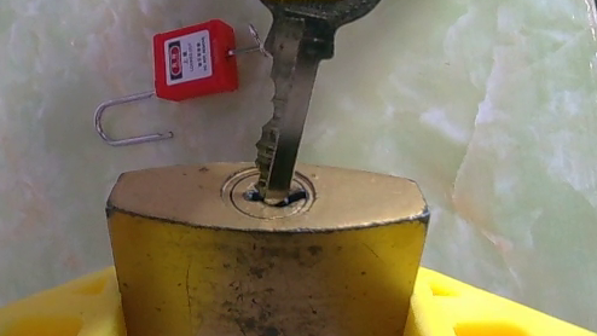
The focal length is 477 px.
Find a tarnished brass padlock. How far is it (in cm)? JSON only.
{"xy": [267, 273], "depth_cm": 6.6}
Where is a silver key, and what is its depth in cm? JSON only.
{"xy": [289, 92], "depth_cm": 6.8}
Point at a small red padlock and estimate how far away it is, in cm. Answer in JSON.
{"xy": [196, 60], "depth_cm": 26.9}
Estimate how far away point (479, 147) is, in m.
0.23
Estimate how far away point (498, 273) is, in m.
0.22
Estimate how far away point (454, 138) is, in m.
0.23
